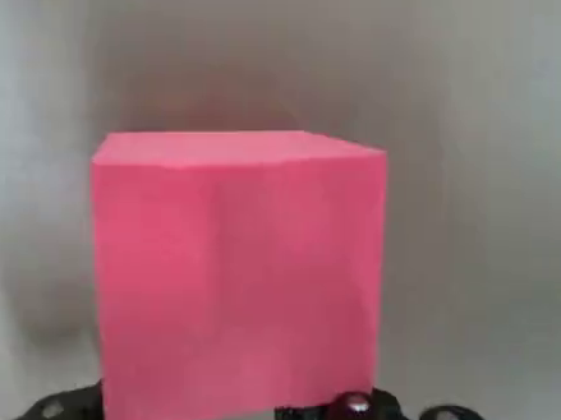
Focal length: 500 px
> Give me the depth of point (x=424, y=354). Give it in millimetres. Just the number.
194
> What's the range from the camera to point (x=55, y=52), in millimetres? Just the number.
135
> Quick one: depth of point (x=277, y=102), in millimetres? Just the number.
155
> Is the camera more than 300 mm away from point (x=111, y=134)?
Nope
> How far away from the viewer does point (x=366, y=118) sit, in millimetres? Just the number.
165
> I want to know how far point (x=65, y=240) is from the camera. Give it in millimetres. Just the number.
148
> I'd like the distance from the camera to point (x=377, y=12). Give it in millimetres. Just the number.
157
